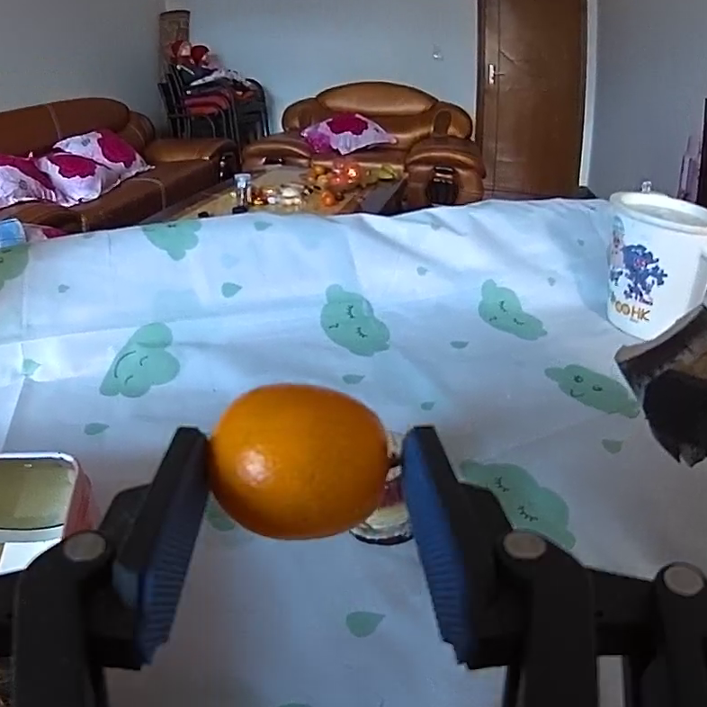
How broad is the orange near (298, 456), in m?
About 0.037 meters, judging by the image.
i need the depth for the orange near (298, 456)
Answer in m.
Estimated at 0.104 meters.
